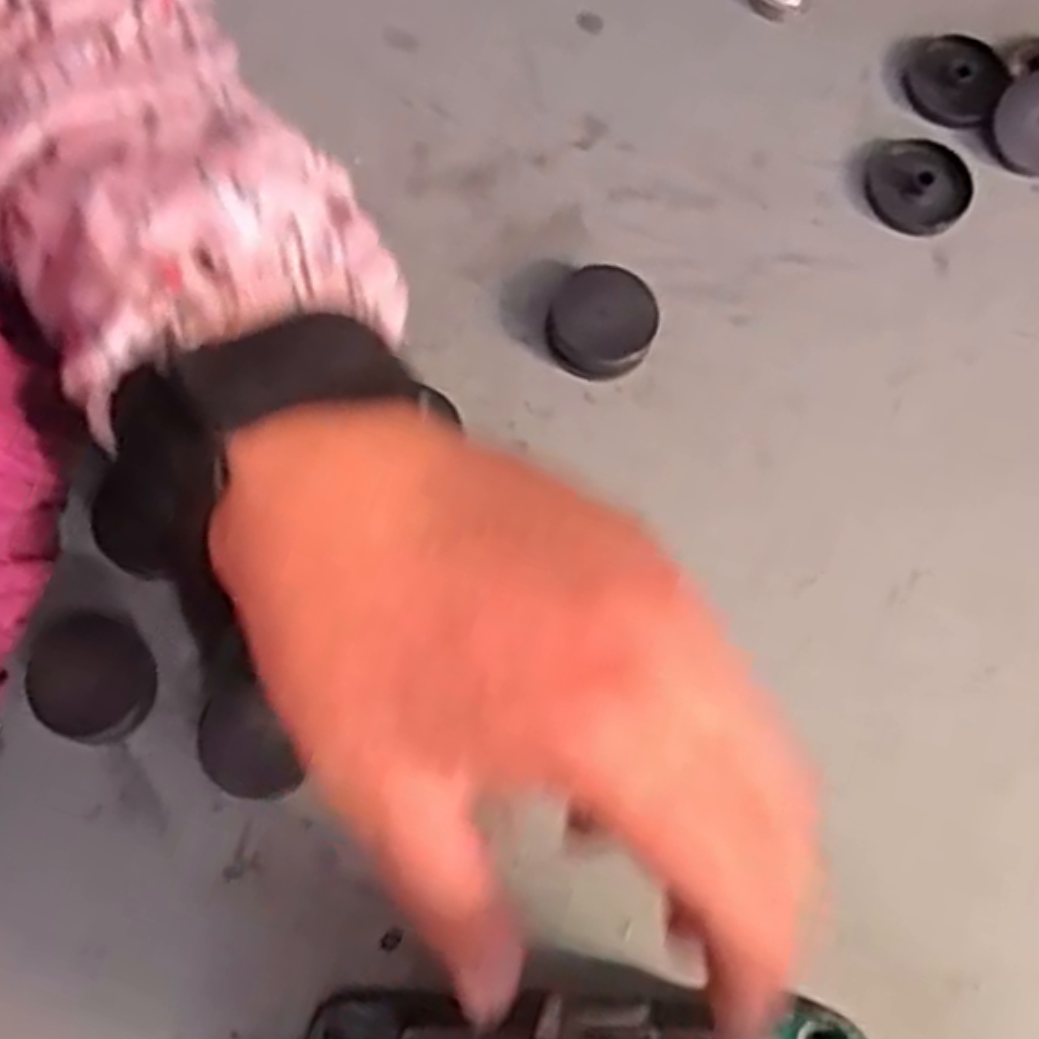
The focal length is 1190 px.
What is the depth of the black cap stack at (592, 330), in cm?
36.9
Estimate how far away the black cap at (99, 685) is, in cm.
33.5
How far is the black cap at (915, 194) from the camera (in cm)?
39.0
